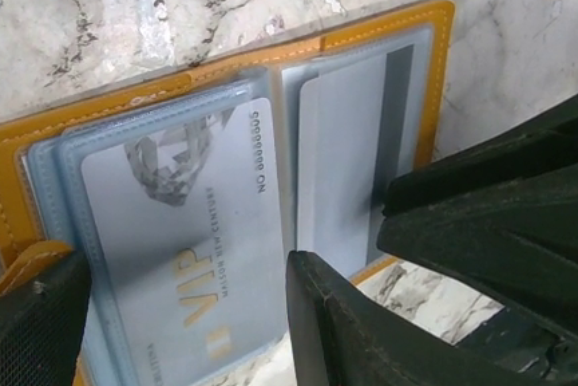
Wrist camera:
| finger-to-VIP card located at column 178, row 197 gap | 1.8 cm |
